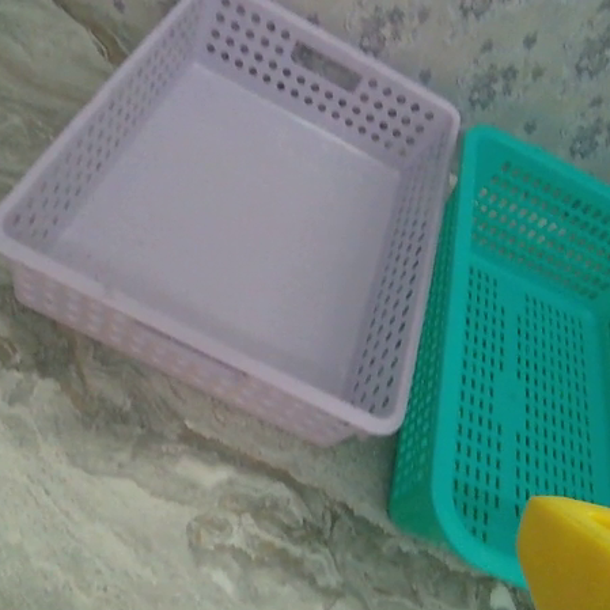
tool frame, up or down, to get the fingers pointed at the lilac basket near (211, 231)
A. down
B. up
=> A.
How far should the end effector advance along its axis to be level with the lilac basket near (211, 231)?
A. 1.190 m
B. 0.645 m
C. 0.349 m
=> C.
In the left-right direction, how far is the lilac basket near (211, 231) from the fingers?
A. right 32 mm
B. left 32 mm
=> B.
